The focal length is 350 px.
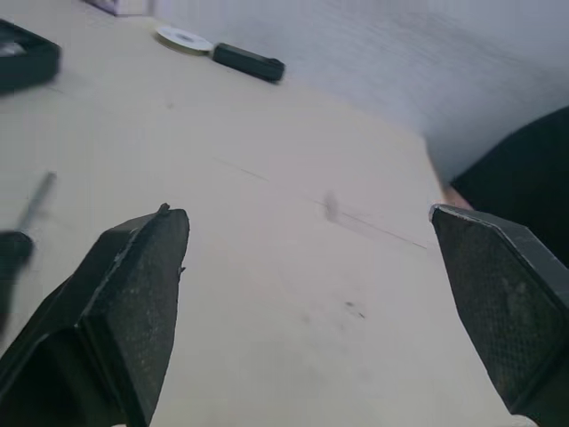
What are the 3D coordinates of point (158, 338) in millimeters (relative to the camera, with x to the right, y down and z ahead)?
(-27, 26, 73)

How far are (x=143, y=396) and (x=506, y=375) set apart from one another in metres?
0.070

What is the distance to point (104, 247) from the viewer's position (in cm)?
6.7

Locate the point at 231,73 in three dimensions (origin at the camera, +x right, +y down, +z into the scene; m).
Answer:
(-0.100, -0.250, 0.627)

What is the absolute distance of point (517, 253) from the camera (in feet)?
0.215

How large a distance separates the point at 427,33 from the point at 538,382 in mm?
708

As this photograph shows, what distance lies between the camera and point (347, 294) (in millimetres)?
269

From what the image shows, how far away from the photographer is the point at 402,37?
2.109 ft

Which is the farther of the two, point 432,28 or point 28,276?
point 432,28

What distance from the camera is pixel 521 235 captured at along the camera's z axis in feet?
0.231

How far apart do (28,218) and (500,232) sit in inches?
9.95

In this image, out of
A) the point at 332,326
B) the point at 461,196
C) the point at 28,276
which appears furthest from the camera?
the point at 461,196

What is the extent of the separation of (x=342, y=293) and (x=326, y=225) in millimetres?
92

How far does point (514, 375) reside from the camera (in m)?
0.066

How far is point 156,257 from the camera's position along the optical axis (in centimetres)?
7.4

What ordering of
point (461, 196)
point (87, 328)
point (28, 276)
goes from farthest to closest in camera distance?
1. point (461, 196)
2. point (28, 276)
3. point (87, 328)

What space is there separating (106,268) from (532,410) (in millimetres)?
80

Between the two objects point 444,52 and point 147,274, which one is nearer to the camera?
point 147,274

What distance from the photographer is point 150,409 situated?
6.8cm

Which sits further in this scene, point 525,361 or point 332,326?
point 332,326

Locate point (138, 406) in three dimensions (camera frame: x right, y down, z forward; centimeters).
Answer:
(-2.7, 3.6, 6.3)

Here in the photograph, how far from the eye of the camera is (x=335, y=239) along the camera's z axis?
1.084 ft

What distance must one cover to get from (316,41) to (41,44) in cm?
46.2
